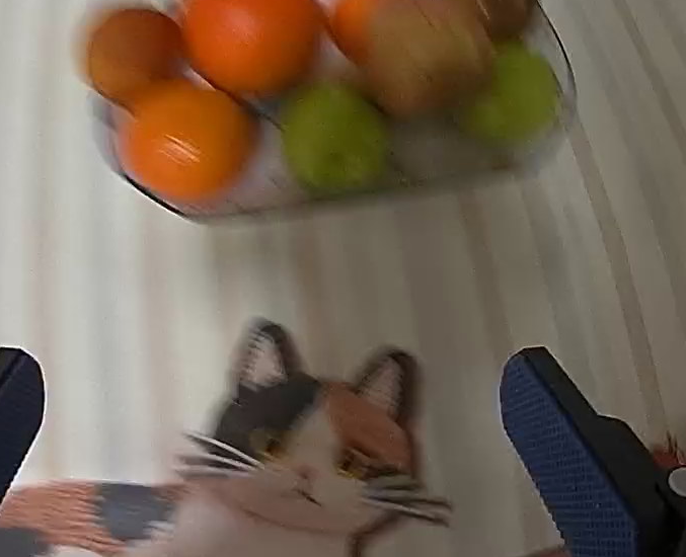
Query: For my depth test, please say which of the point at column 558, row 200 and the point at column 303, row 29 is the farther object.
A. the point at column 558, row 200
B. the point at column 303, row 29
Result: A. the point at column 558, row 200
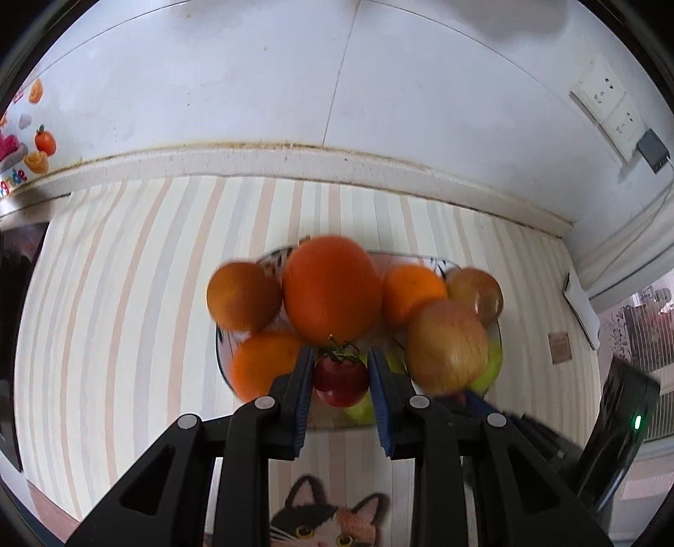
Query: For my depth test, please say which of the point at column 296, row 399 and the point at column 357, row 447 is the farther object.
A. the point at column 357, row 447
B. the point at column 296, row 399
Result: A. the point at column 357, row 447
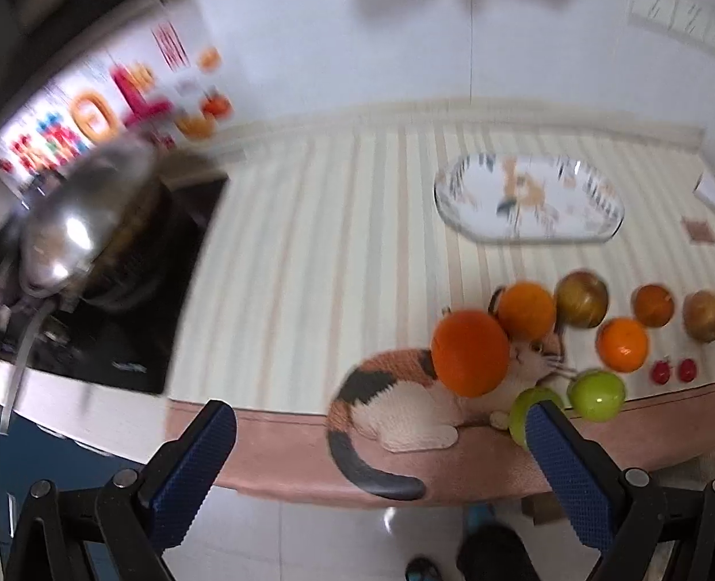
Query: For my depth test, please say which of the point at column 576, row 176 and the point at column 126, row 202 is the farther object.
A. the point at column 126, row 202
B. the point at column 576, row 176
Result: B. the point at column 576, row 176
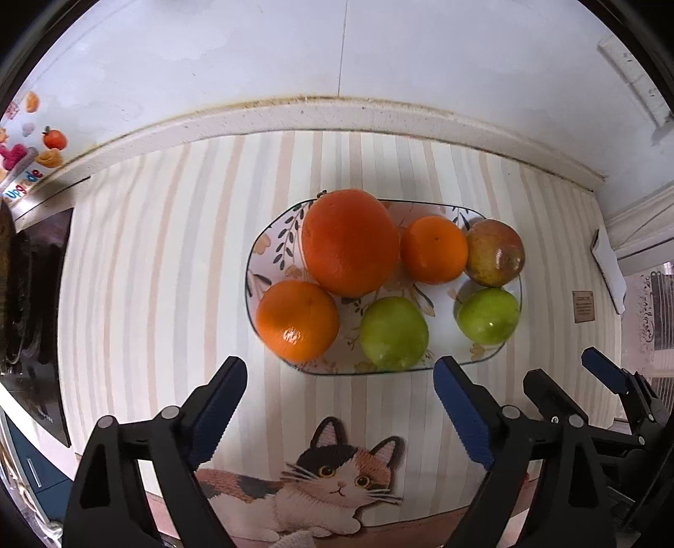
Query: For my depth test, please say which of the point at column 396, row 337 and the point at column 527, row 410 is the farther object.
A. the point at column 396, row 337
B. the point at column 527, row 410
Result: B. the point at column 527, row 410
